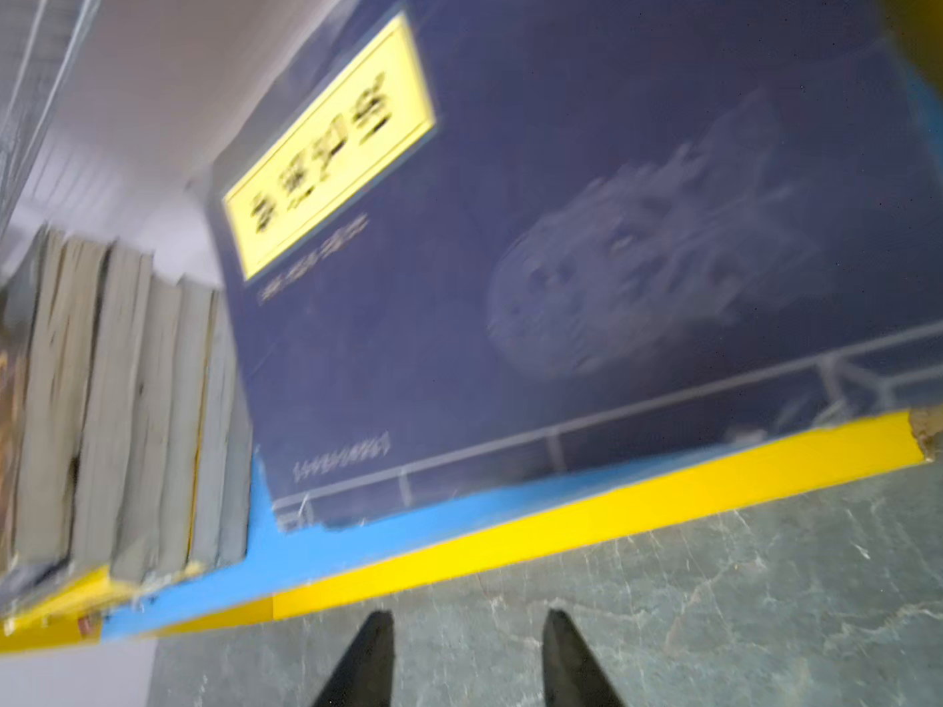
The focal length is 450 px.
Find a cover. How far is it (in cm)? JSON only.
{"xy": [589, 232], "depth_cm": 9.2}
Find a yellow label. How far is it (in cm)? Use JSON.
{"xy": [367, 118], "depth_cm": 12.4}
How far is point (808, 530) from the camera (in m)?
0.198
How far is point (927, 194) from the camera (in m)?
0.063
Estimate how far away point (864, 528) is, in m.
0.186
